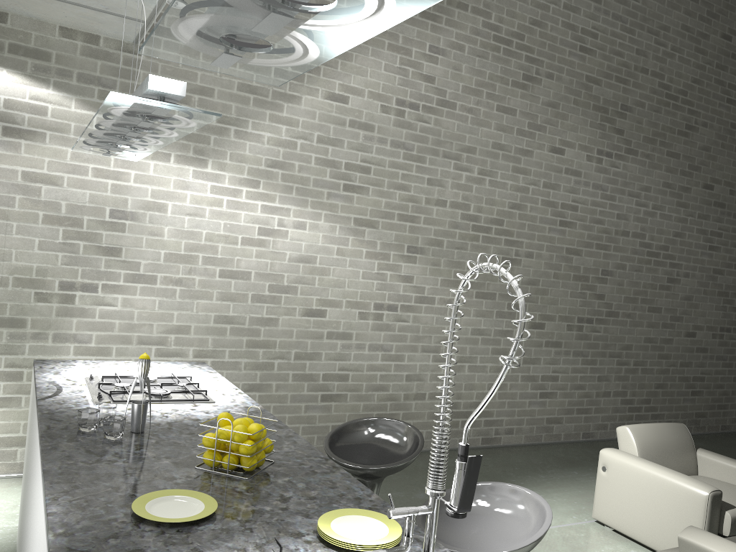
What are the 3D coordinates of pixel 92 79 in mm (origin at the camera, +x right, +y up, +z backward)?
(-1853, 1322, -4285)

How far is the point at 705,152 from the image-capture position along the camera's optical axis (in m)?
7.40

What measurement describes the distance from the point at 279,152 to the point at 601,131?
3.54 metres

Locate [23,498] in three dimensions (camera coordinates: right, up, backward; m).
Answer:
(-1.64, -1.06, -3.03)

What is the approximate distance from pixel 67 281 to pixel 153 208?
756 mm

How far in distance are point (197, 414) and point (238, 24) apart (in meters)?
1.94

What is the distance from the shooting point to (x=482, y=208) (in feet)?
19.4

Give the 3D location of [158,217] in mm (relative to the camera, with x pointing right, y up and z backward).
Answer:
(-1497, 419, -4554)

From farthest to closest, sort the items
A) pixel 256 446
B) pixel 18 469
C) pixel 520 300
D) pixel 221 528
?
pixel 18 469
pixel 256 446
pixel 221 528
pixel 520 300

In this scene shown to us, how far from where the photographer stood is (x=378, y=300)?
5.47 meters

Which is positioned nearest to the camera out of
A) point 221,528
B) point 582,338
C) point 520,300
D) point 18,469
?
point 520,300

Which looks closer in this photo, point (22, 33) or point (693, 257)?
point (22, 33)

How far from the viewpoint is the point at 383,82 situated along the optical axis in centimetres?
533

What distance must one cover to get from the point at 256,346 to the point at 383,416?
1360 millimetres

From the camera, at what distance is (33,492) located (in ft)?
7.33

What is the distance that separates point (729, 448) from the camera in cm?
720

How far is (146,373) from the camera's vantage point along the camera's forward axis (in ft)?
7.54

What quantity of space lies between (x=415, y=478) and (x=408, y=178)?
8.17 ft

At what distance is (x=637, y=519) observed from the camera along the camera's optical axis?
4189 mm

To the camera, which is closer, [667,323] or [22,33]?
[22,33]

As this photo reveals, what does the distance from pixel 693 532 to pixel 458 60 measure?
169 inches

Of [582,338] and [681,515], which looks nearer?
[681,515]

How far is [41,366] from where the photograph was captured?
3186 millimetres
